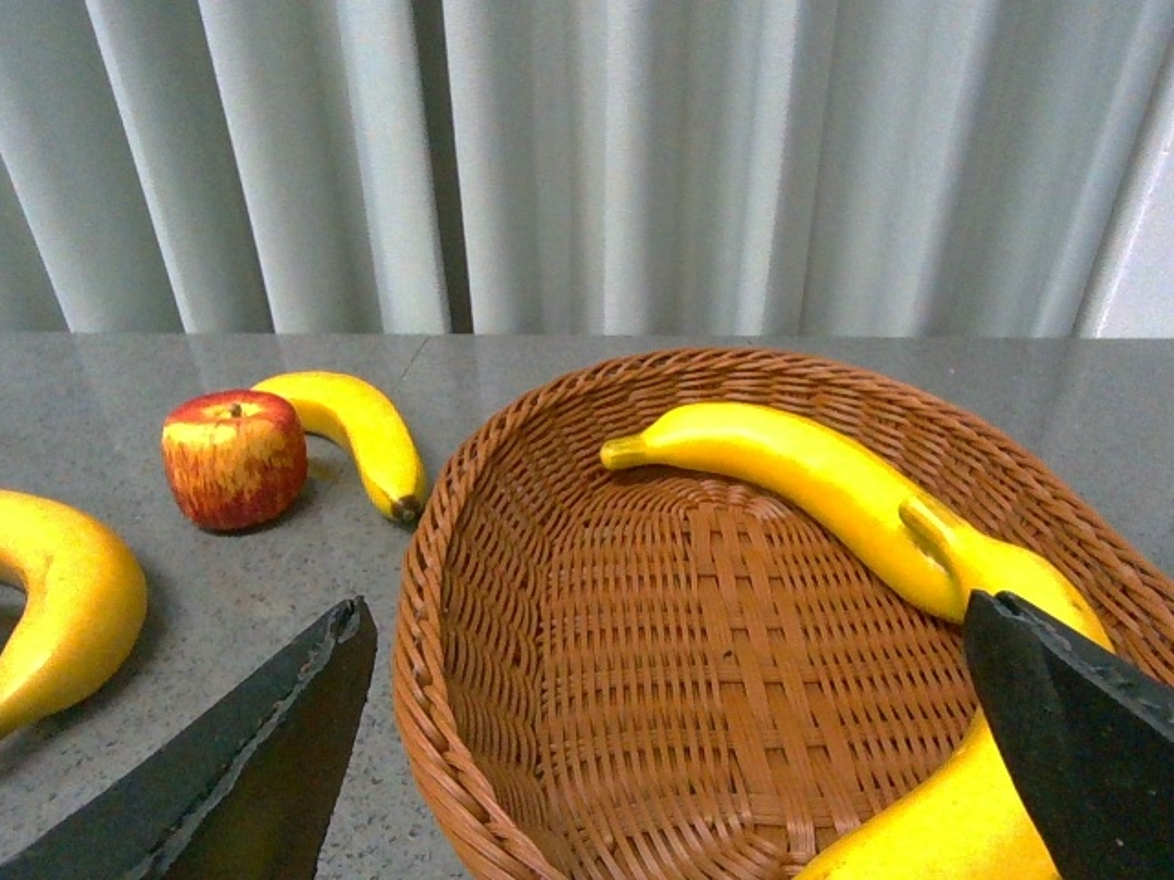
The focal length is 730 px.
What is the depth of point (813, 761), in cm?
24.6
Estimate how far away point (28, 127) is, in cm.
55.7
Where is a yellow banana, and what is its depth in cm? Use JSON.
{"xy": [963, 825], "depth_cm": 18.0}
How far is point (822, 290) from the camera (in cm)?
63.8
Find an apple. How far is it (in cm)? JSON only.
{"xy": [233, 444], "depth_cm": 35.6}
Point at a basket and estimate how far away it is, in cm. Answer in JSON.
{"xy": [657, 679], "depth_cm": 27.7}
